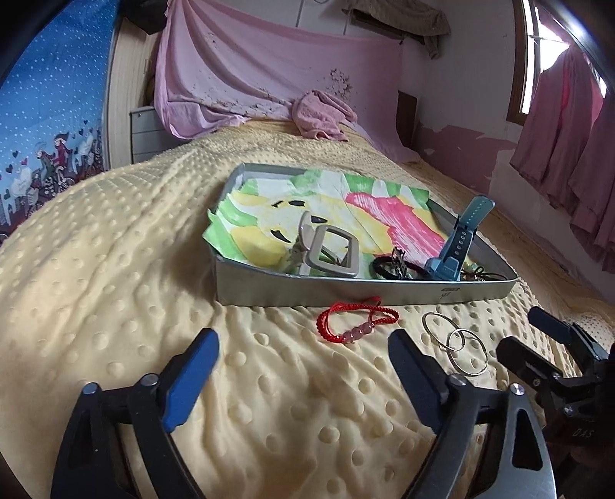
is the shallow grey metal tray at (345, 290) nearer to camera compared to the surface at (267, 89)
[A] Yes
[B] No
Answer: A
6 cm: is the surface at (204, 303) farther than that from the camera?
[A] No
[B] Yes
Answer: B
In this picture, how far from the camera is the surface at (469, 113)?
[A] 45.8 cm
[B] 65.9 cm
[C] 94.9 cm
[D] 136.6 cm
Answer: C
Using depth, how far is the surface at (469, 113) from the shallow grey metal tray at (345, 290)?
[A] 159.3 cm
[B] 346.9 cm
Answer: A
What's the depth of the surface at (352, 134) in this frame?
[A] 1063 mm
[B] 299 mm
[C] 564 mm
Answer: A
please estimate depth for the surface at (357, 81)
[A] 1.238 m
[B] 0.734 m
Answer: A
